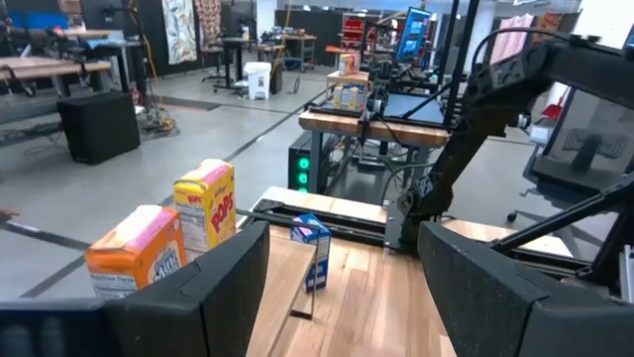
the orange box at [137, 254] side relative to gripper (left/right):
left
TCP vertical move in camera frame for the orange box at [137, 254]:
down
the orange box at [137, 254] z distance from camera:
24.5 cm
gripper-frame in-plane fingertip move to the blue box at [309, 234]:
2.7 cm to the left and 20.9 cm down
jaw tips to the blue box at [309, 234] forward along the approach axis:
37.4 cm
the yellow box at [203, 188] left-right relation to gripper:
left
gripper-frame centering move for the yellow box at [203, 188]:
13.7 cm to the left and 7.1 cm down
